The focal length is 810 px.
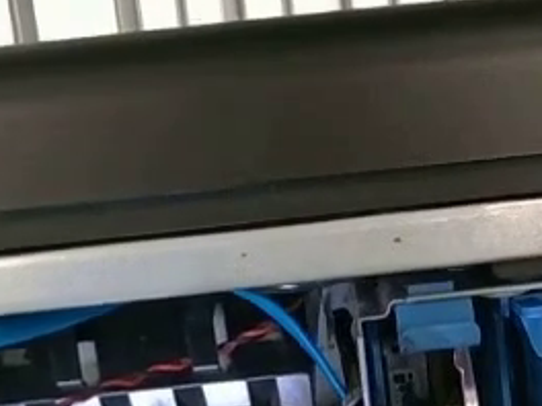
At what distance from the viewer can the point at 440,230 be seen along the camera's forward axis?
5.83 inches

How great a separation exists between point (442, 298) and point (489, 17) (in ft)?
0.18

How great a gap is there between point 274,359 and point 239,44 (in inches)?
3.94

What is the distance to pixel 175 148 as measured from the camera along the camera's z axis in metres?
0.15

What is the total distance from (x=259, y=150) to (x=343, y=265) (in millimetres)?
26

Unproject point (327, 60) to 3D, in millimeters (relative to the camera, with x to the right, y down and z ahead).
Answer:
(10, -25, 148)

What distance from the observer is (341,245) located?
149 millimetres

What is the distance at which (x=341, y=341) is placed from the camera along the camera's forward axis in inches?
8.47

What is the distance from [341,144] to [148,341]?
0.10 meters

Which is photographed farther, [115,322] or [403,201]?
[115,322]

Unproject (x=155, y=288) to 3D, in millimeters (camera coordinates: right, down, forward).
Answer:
(-21, 16, 153)

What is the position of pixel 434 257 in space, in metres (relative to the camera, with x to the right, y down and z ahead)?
(0.031, 0.010, 0.149)

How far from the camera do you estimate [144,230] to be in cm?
15.2

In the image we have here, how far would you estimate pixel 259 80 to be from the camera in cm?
14.9

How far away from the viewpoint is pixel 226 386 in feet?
0.73

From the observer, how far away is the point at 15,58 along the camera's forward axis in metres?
0.16

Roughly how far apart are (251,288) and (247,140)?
0.03 m

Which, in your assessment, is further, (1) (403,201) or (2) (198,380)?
(2) (198,380)

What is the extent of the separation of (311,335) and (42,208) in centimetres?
8.7

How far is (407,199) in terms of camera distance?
148 mm

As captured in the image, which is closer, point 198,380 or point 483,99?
point 483,99
